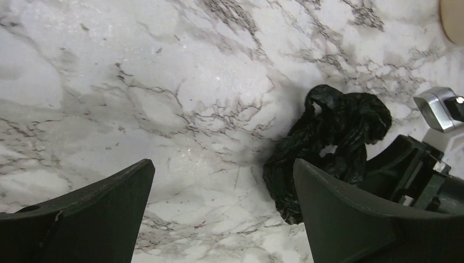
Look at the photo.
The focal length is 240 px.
Estimate how much forward motion is left before the fingertips draw even with the bag near (328, 131). No need to be exact.
Answer:
9 cm
By how much, and which way, is the bag near (328, 131) off to the side of the gripper? No need to be exact.
Answer:
right: 11 cm
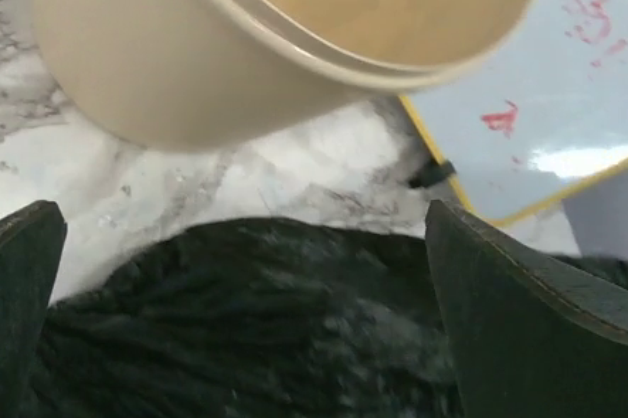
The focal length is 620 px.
Estimate how much forward motion is left before the fingertips draw even with the bin near (233, 31). No need to be exact.
Answer:
10 cm
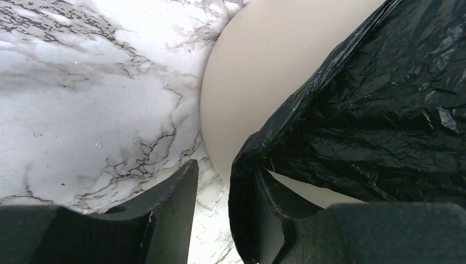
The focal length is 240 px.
Estimate how much forward motion is left before the fingertips draw even with the round beige tub near (258, 71). No need to be exact.
Answer:
5 cm
